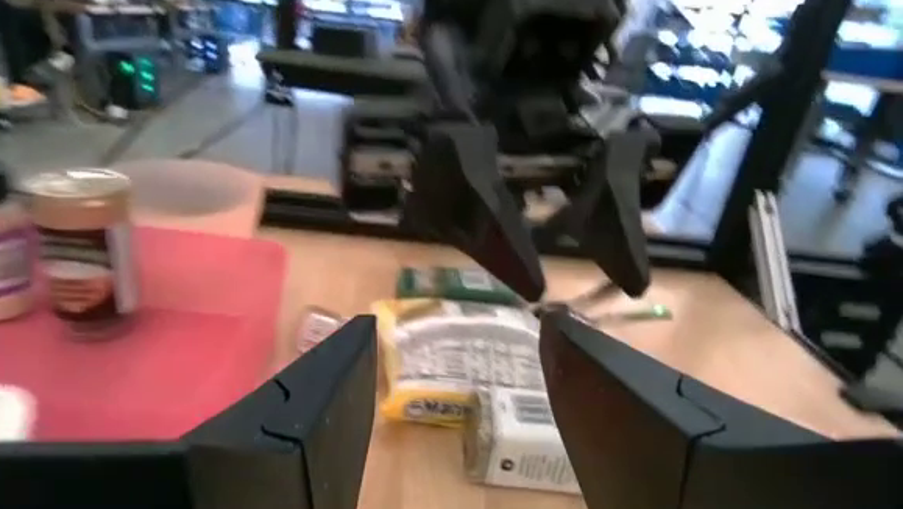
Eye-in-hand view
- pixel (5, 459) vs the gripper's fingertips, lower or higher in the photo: Lower
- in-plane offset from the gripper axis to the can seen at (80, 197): Left by 222 millimeters, then down by 29 millimeters
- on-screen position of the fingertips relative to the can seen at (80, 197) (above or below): Below
